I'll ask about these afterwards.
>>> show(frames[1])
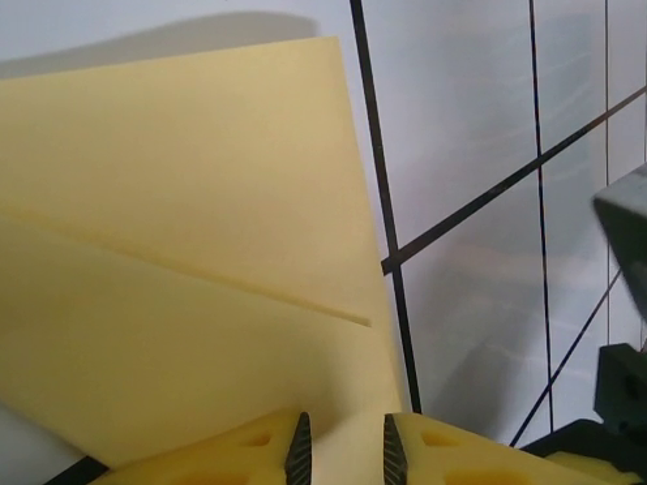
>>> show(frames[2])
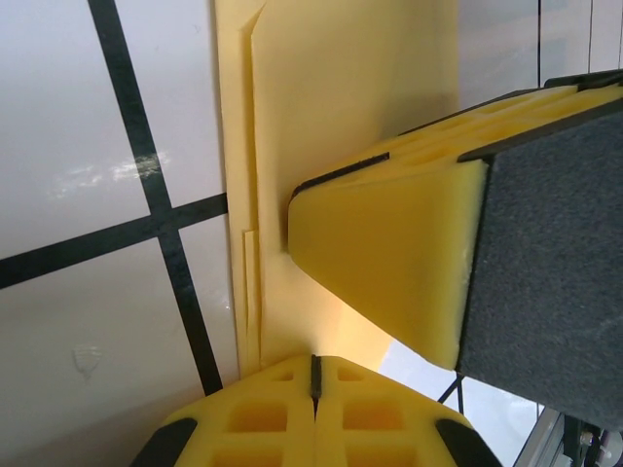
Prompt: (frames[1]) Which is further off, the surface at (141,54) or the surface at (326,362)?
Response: My answer is the surface at (326,362).

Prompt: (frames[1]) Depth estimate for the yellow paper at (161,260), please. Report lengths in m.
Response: That's 0.077 meters.

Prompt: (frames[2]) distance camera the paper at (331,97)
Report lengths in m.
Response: Looks like 0.093 meters.

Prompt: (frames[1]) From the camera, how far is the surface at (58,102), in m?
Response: 0.066 meters from the camera.

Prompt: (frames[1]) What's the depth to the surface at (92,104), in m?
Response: 0.069 meters.

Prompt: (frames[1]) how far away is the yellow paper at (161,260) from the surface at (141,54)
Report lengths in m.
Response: Around 0.029 meters.

